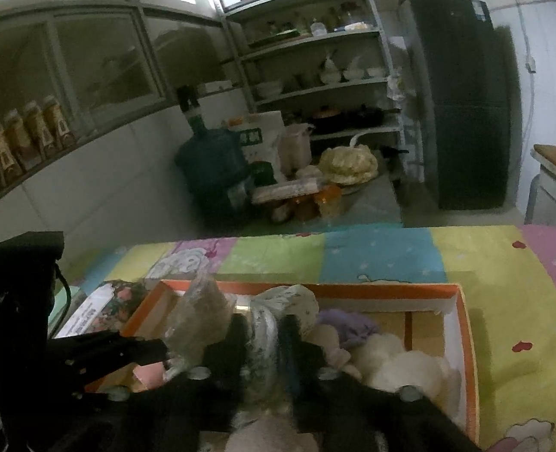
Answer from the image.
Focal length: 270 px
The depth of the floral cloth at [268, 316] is 11.2 centimetres.
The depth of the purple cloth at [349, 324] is 17.0 centimetres.
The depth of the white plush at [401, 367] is 12.2 centimetres.
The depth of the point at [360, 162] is 104.9 centimetres.
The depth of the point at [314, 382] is 7.2 centimetres.
